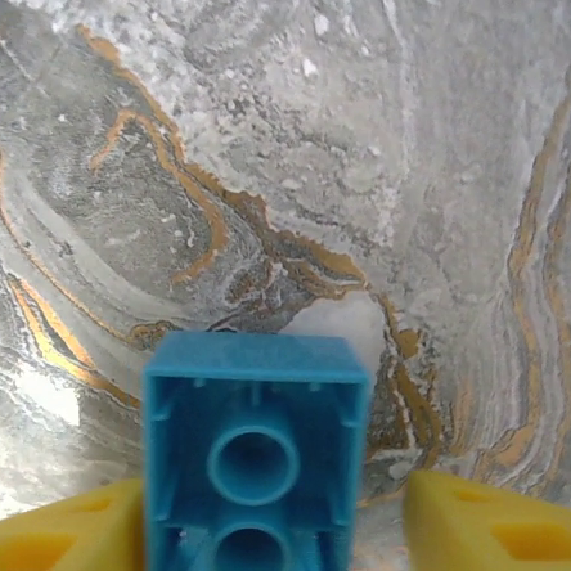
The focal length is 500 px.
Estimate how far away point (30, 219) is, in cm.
8.7
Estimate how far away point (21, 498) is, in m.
0.10
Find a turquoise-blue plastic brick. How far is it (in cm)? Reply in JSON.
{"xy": [257, 416], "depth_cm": 7.1}
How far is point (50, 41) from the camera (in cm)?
8.1
